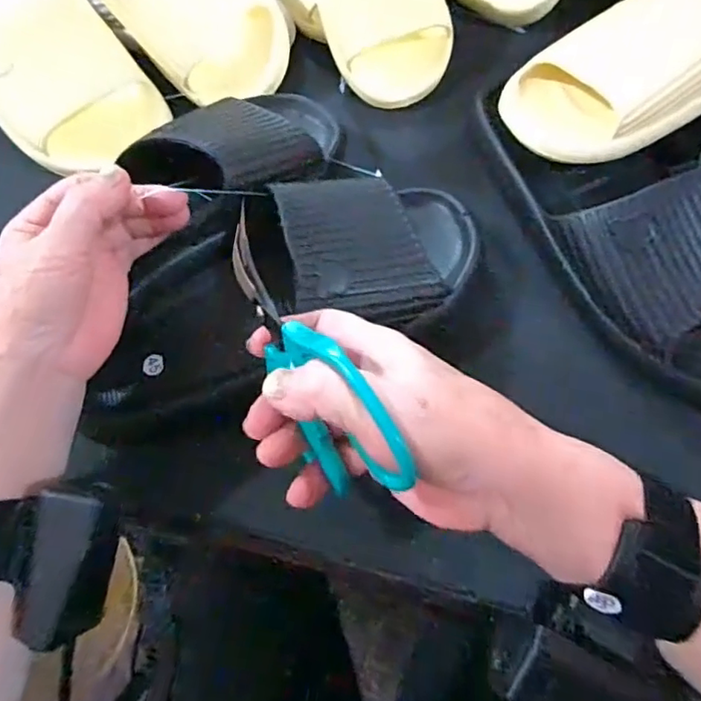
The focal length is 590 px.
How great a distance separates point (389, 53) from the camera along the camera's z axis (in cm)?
44.4

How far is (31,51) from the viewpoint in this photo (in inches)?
15.67

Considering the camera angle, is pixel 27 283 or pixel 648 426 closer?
pixel 27 283

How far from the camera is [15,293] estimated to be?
272 millimetres

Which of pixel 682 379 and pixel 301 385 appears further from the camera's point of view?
pixel 682 379

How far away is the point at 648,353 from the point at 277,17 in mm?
357

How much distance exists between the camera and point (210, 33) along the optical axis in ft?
1.351

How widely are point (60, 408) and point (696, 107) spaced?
1.446 ft

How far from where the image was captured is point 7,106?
40.7 centimetres

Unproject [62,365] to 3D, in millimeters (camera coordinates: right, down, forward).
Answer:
(-141, 5, 292)

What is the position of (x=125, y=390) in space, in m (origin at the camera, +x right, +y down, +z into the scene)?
(-0.134, 0.021, 0.359)

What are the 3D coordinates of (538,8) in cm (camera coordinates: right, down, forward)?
(16.6, -30.2, 48.0)

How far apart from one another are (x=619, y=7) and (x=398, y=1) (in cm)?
16.8

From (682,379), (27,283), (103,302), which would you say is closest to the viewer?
(27,283)

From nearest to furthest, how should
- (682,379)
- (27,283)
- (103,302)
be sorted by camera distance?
1. (27,283)
2. (103,302)
3. (682,379)

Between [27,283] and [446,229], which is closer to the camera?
[27,283]

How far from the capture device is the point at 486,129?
42.9 cm

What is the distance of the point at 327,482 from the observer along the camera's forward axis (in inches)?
12.17

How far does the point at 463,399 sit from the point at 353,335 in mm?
62

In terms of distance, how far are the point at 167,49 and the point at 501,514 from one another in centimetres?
38.5

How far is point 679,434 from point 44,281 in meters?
0.349

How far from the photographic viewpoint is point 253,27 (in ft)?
1.375

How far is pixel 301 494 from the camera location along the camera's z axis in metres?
0.305
